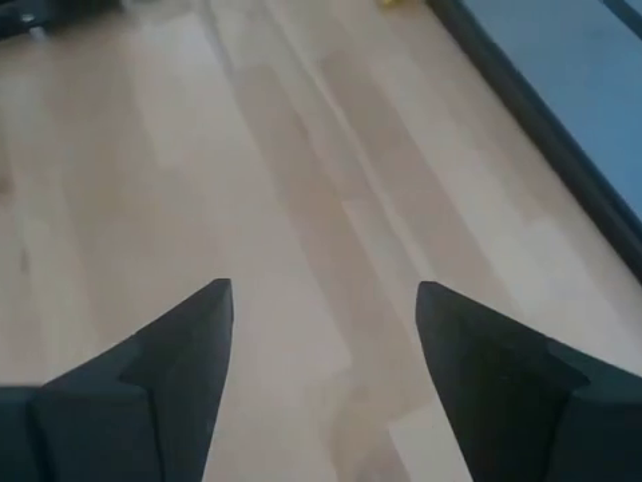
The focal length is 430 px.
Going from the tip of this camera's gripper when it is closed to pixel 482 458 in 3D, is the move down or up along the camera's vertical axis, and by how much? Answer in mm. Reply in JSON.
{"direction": "down", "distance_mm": 20}

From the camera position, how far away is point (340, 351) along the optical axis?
0.351 m

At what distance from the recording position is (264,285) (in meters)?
0.370

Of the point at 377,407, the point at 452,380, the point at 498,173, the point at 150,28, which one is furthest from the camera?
the point at 150,28

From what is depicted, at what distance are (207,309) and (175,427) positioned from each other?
24 mm

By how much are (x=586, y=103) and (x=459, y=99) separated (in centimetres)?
144.7

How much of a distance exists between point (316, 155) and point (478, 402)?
0.360 m

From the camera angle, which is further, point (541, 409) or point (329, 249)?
point (329, 249)

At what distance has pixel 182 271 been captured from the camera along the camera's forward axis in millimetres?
372

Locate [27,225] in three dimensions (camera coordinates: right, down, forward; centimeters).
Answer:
(-27.8, -1.5, 38.4)

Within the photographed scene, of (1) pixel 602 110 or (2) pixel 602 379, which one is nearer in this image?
(2) pixel 602 379

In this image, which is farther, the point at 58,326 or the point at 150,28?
the point at 150,28

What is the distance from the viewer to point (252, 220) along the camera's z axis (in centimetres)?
39.3

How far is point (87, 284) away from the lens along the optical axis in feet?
1.195

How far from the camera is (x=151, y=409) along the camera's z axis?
6.1cm

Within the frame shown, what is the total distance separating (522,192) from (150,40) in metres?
0.425

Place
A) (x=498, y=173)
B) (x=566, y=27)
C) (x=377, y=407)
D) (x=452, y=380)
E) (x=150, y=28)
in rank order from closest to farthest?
1. (x=452, y=380)
2. (x=377, y=407)
3. (x=498, y=173)
4. (x=150, y=28)
5. (x=566, y=27)

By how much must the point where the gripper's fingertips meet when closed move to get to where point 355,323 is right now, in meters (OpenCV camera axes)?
(0.027, 0.049, 0.251)

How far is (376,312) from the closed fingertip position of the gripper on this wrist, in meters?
0.262

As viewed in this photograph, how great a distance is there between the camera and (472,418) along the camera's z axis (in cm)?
8.2

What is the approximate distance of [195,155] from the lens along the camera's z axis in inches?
16.43

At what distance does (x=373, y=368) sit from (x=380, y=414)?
0.034m

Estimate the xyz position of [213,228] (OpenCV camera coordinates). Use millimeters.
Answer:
(-99, -12, 388)

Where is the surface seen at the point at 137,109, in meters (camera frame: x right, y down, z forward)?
(-0.194, -0.139, 0.438)

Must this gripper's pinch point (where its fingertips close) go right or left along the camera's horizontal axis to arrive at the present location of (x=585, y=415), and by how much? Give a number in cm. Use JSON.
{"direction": "right", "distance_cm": 3.4}

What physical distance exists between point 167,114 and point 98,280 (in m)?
0.185

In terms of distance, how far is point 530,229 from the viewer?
1.303ft
